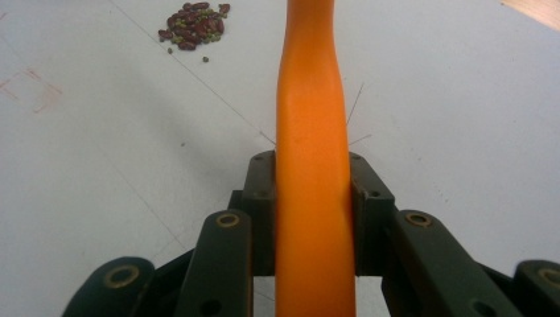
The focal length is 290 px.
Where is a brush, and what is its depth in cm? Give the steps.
Location: (311, 99)
Edge pixels: (276, 159), (349, 157)
Apparent span = √((349 − 276)² + (159 − 157)²) = 73 px
True span ≈ 2.3 cm
Depth = focal length × true span ÷ apparent span = 290 × 2.3 ÷ 73 = 9.1 cm
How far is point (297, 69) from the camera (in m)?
0.099
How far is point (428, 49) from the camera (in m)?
0.269
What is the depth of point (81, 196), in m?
0.189
